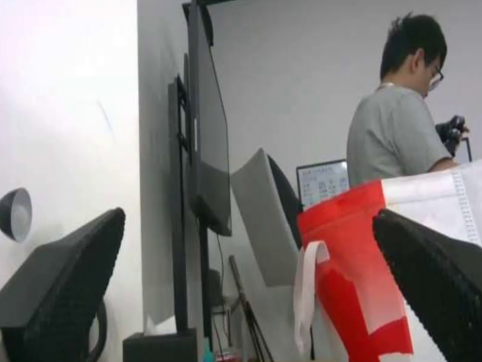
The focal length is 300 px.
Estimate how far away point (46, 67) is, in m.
1.148
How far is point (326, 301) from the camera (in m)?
0.381
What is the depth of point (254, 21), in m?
3.775
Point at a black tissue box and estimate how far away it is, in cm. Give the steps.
Location: (164, 358)
Edge pixels: (122, 359), (197, 354)
Apparent size = √((197 − 122)² + (359 − 354)²) = 75 px
True size ≈ 21.2 cm
Distance from the camera = focal length × true size ÷ apparent size = 300 × 21.2 ÷ 75 = 84.8 cm
